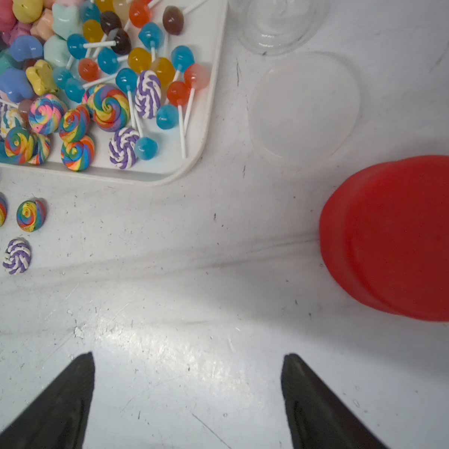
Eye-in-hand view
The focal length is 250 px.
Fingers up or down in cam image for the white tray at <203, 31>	up
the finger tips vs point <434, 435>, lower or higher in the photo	higher
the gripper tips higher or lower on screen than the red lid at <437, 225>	lower
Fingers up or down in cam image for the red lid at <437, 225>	up
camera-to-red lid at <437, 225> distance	4.0in
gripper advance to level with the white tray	5.4in
